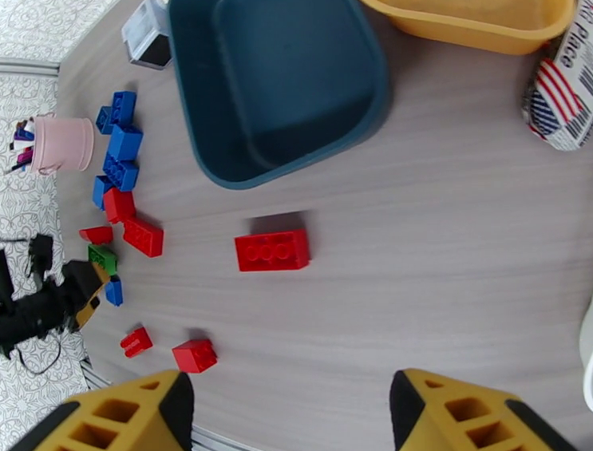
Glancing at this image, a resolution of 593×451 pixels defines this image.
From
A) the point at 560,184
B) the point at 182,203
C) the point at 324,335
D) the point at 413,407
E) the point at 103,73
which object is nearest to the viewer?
the point at 413,407

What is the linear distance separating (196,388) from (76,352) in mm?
478

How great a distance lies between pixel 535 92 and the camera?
0.163 metres

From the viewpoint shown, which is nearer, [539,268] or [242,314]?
[539,268]

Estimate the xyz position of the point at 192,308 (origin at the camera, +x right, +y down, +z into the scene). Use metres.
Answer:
(-0.122, 0.097, 0.375)

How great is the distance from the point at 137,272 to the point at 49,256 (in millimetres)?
147

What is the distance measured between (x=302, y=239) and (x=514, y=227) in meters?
0.170

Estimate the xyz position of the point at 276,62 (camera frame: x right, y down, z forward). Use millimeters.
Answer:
(-18, -147, 280)

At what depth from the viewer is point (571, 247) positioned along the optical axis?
181mm

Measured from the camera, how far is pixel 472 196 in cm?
21.8

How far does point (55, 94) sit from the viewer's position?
2.017 ft

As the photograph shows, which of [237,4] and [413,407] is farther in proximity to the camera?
[237,4]

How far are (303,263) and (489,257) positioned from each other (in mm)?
149

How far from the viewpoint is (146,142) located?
0.387 meters

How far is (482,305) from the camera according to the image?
0.221 m

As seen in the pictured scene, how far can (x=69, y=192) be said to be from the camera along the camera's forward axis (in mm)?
534

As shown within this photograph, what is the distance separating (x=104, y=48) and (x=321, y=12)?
41.3 cm

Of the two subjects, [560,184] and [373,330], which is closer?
[560,184]

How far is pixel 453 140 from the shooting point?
0.221 m

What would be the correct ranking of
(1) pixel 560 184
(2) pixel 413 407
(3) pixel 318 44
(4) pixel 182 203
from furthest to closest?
1. (4) pixel 182 203
2. (3) pixel 318 44
3. (1) pixel 560 184
4. (2) pixel 413 407

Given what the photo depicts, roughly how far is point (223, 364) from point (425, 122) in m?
0.326

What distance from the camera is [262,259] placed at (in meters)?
0.292

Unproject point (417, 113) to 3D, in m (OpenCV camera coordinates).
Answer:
(0.091, -0.083, 0.231)
